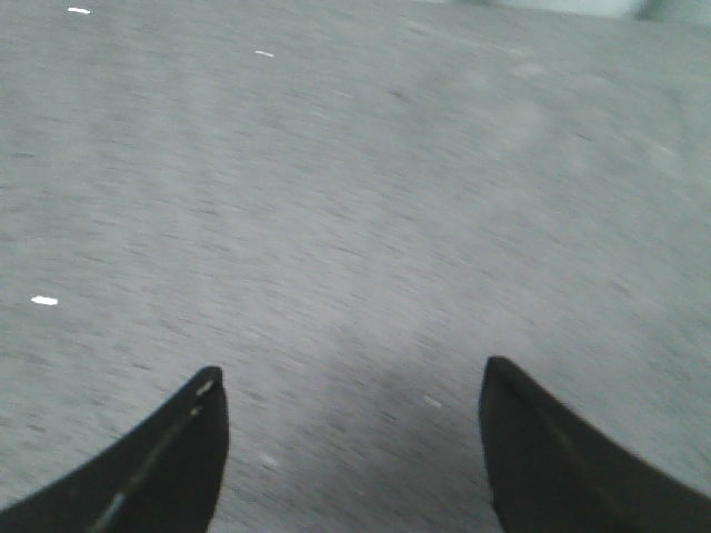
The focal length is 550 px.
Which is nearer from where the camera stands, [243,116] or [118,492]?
[118,492]

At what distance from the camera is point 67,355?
0.273 meters

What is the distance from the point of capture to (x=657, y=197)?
0.391 meters

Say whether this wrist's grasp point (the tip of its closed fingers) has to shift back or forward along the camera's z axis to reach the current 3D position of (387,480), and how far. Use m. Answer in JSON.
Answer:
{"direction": "forward", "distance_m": 0.150}

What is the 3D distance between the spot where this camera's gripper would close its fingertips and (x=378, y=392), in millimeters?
176

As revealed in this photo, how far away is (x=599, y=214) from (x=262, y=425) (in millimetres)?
261

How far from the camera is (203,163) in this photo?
34.4 centimetres

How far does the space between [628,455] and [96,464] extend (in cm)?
7.5

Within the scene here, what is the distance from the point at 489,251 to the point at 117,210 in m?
0.225

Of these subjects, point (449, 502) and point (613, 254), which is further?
point (613, 254)

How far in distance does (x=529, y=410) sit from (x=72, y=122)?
34.1 cm

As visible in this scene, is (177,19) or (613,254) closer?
(613,254)

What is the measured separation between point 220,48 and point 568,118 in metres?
0.264

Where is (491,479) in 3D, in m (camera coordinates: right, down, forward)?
(0.028, 0.045, 0.109)

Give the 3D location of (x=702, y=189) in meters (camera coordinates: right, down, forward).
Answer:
(0.256, -0.047, 0.402)

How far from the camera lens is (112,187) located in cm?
32.5

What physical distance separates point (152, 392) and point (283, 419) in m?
0.065

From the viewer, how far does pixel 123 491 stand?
0.070m

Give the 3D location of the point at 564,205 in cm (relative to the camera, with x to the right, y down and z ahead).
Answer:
(14.5, -3.2, 37.4)

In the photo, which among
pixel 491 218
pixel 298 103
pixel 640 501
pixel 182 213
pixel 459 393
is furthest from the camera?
pixel 298 103

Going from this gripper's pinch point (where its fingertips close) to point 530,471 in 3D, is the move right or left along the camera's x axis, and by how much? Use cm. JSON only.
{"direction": "right", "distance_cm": 2.6}

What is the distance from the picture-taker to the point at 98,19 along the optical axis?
1.283ft

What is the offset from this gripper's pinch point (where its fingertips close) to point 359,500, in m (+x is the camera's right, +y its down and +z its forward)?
(0.001, 0.085, 0.144)

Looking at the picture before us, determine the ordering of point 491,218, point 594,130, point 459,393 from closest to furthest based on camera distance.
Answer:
point 459,393
point 491,218
point 594,130

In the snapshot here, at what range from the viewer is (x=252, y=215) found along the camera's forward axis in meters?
0.330

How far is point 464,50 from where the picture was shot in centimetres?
44.1

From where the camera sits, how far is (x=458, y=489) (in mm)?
270
